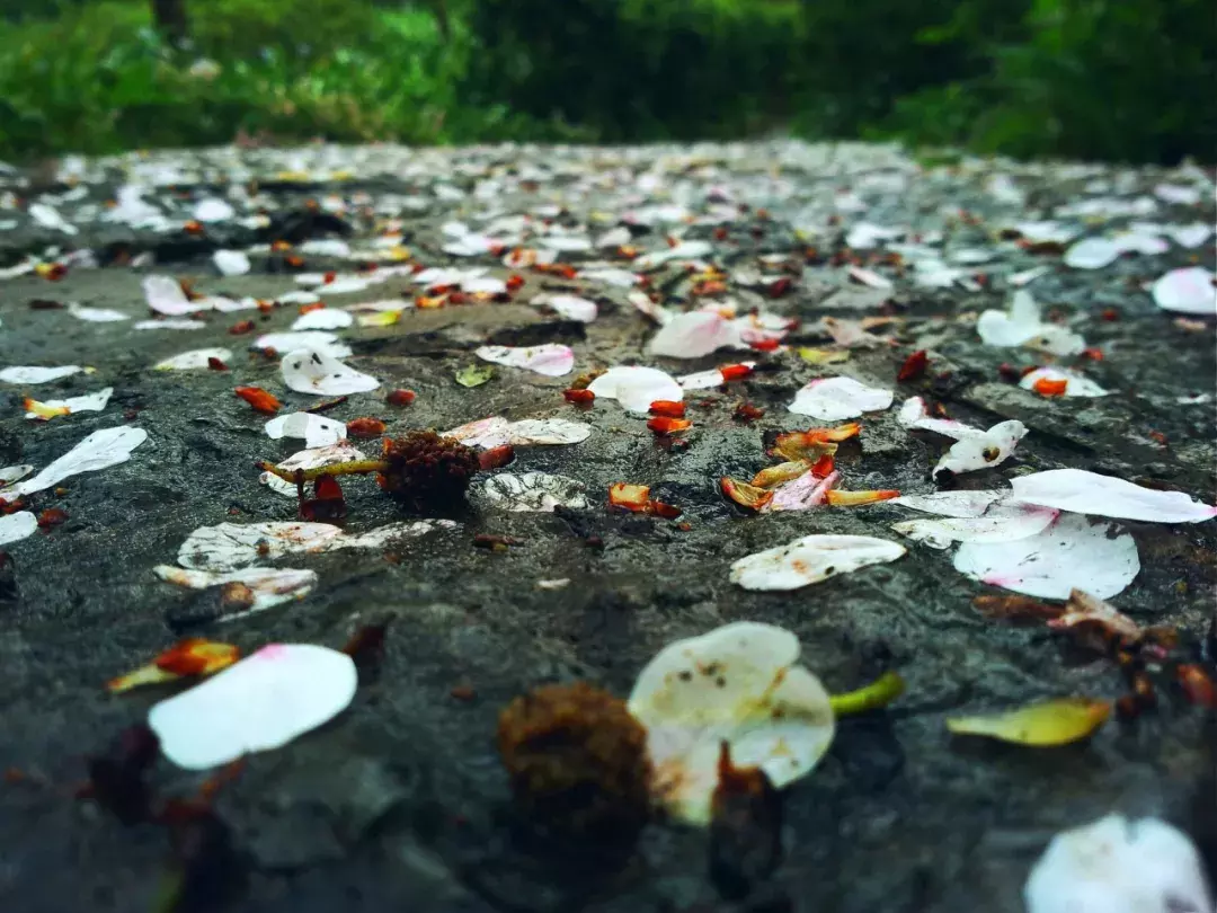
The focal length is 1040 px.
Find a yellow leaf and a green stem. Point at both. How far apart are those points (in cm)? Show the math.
Yellow leaf: at (1038, 721), depth ≈ 12.9 cm
Green stem: at (869, 696), depth ≈ 13.1 cm
Difference across the image ≈ 2.1 cm
Depth difference = 13.1 - 12.9 = 0.2 cm
Straight-line distance = sqrt(difference across the image^2 + depth difference^2) = sqrt(2.1^2 + 0.2^2) = 2.1 cm
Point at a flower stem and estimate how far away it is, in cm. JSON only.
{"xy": [323, 470], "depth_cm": 18.0}
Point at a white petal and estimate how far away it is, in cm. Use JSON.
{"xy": [730, 712], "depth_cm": 13.2}
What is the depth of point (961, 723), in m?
0.131
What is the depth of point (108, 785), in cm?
11.9
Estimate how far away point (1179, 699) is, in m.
0.132
